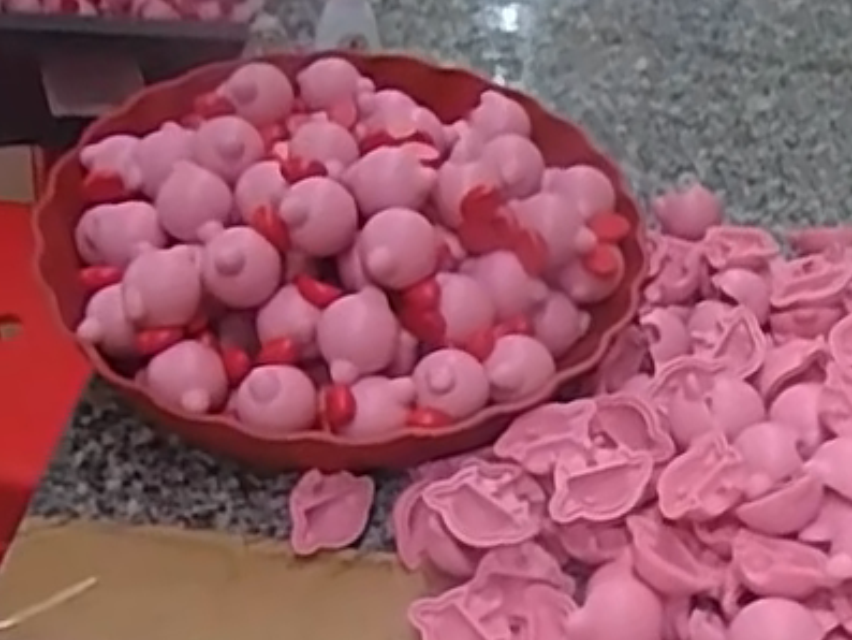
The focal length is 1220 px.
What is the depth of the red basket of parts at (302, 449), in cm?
50.9
